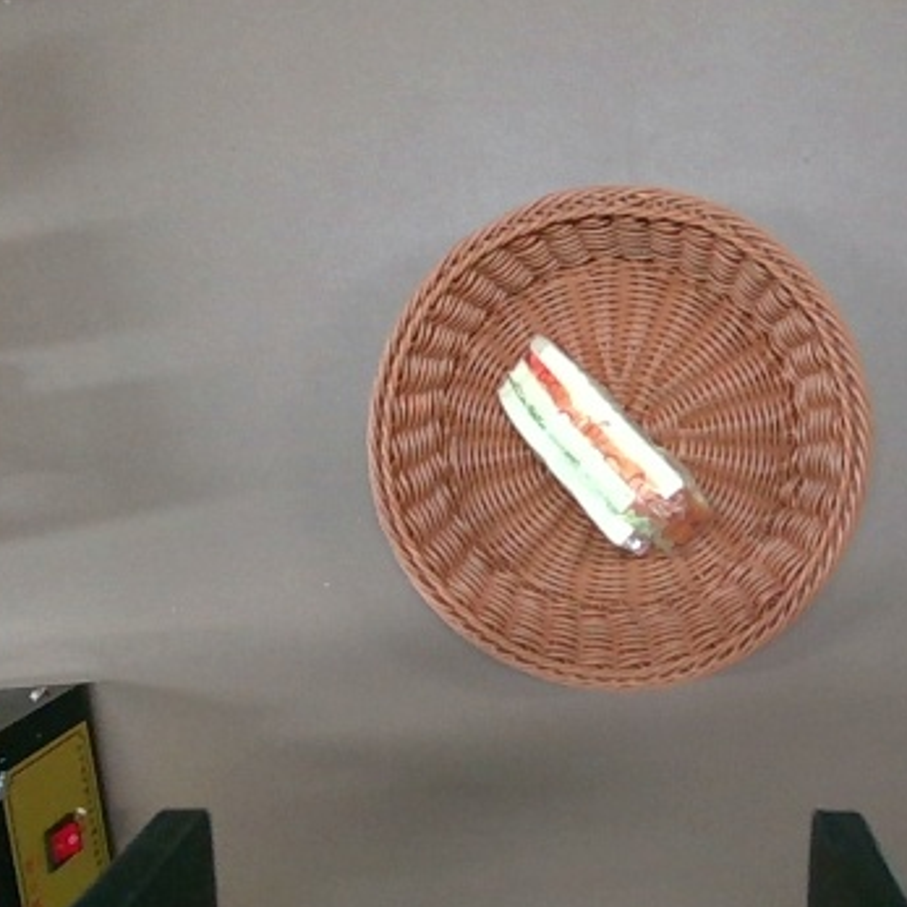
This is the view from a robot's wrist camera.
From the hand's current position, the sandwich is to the right.
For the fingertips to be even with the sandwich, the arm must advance 16 inches.
